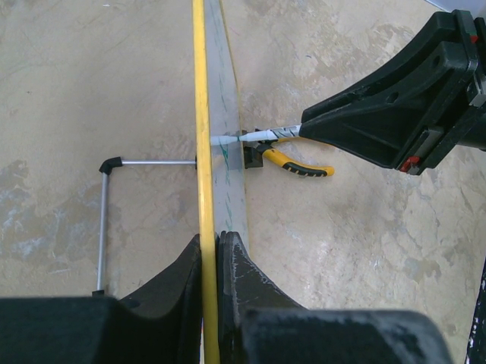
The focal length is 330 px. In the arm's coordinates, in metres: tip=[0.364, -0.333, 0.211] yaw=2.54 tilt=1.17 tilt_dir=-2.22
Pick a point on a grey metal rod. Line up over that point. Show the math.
Grey metal rod: pixel (104, 176)
Spot straight below the gripper: (218, 238)
Error right in the picture ≈ -0.107 m
Error up in the picture ≈ 0.092 m
Picture right, in the arm's axes = (cos(yaw), sin(yaw)) = (cos(2.54), sin(2.54)) = (-0.824, 0.566)
Picture up, in the arm's axes = (-sin(yaw), cos(yaw)) = (-0.566, -0.824)
Move = error right × picture right + error up × picture up = -0.107 × (-0.824, 0.566) + 0.092 × (-0.566, -0.824) = (0.036, -0.136) m
New position = tip + move = (0.364, -0.333) + (0.036, -0.136) = (0.400, -0.469) m
Distance to move = √(0.036² + (-0.136)²) = 0.141 m
Already lined up (within 0.02 m)? 0.141 ≥ 0.02, so no
